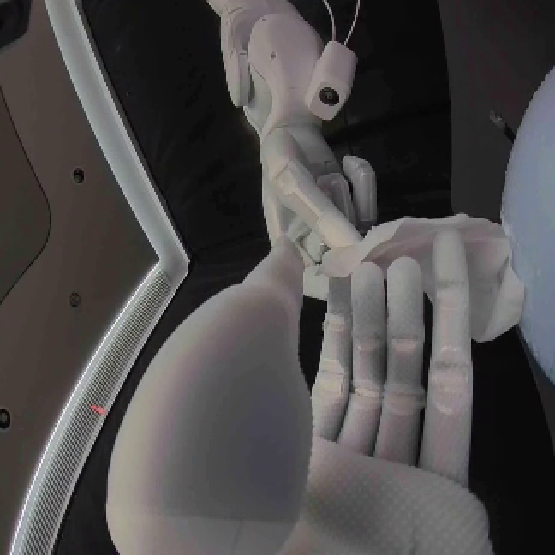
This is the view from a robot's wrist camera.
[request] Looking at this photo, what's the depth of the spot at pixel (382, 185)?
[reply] Maybe 1098 mm.
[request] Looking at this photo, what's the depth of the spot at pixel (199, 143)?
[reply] Maybe 1242 mm.
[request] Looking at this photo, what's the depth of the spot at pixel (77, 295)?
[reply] Maybe 984 mm.
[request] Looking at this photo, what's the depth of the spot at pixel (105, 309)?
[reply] Maybe 1129 mm.
